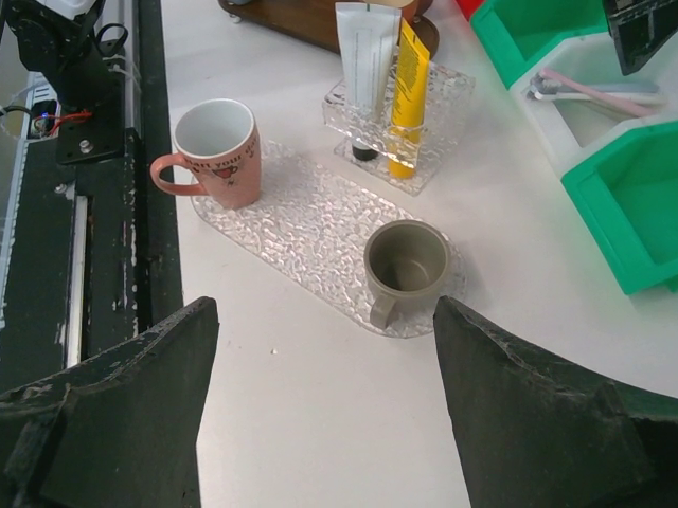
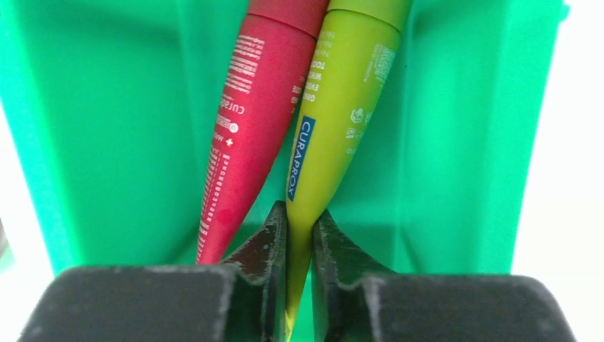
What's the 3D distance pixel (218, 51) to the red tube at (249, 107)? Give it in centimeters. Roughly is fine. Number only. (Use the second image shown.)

4

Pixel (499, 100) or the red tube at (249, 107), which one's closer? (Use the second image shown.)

pixel (499, 100)

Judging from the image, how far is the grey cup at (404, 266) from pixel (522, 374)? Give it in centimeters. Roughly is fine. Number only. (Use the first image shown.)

31

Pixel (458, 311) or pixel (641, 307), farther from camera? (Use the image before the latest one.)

pixel (641, 307)

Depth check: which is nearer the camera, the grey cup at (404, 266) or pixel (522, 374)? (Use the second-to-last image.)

pixel (522, 374)

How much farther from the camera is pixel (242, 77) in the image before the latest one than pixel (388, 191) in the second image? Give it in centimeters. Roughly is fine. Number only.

40

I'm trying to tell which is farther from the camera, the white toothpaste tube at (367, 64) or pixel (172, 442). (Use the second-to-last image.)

white toothpaste tube at (367, 64)

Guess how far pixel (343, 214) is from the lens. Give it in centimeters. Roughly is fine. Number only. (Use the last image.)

15

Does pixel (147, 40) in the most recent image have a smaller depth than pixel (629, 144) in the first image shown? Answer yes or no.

yes

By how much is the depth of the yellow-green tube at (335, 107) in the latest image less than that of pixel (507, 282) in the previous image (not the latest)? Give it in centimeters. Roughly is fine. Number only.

29

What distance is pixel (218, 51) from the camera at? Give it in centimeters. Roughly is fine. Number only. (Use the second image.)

14

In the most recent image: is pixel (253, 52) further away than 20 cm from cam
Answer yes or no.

no

